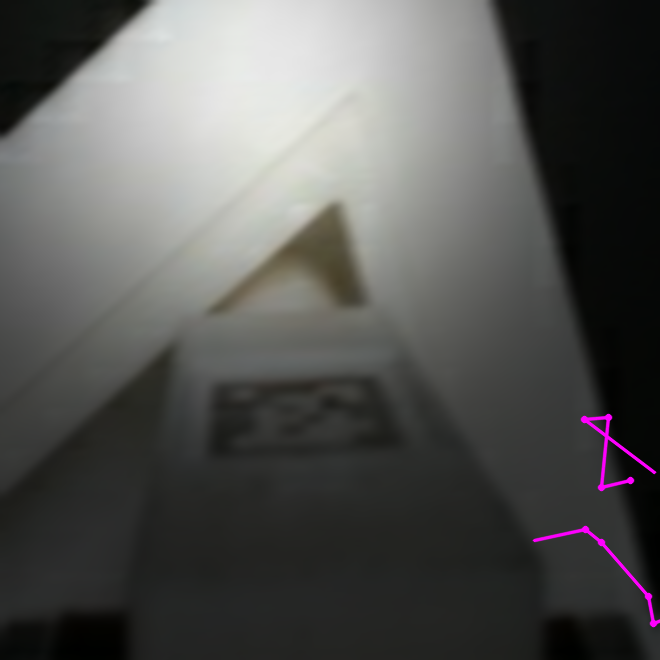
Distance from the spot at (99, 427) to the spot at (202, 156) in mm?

46 mm.

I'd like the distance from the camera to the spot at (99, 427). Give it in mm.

148 mm.

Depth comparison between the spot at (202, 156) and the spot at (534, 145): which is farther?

The spot at (534, 145).

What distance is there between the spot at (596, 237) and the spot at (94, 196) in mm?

91 mm.

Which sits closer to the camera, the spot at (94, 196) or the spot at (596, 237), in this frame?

The spot at (94, 196).

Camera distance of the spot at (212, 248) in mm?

120 mm.

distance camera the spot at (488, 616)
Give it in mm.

64 mm.

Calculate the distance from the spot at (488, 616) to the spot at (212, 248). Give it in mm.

66 mm.

